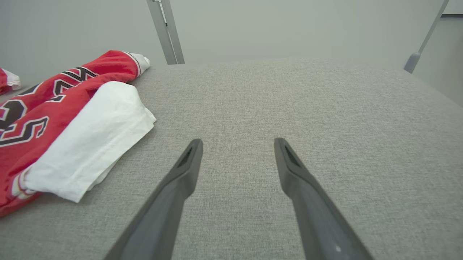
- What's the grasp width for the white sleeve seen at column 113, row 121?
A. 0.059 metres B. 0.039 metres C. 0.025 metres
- A
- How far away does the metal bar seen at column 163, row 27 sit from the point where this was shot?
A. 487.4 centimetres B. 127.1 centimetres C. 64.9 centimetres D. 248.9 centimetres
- C
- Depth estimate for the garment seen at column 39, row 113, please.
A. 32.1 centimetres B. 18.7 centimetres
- B
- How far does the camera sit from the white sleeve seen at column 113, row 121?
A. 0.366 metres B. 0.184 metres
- B
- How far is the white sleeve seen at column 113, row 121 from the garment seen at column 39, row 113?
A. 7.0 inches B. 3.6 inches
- B
